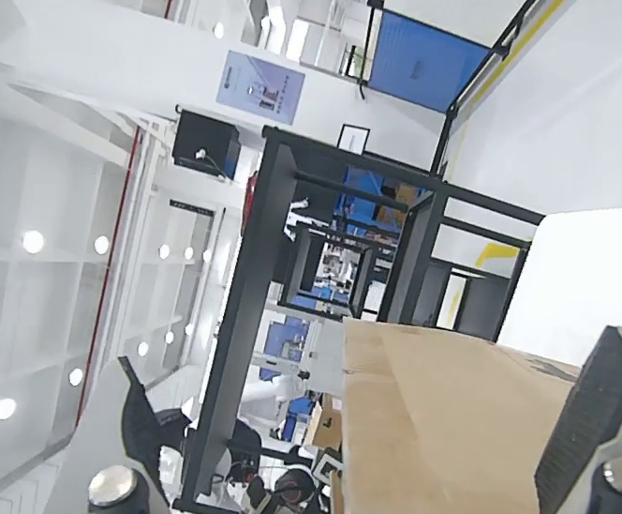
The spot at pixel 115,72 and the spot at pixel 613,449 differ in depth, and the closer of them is the spot at pixel 613,449.
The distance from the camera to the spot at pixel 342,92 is 3.55 metres.
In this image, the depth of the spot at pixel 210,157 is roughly 3.83 metres.
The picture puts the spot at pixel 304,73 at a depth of 3.56 metres.
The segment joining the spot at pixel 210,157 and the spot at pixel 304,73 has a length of 1.00 metres.
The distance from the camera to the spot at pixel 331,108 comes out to 3.59 metres.
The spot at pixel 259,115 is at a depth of 3.66 metres.
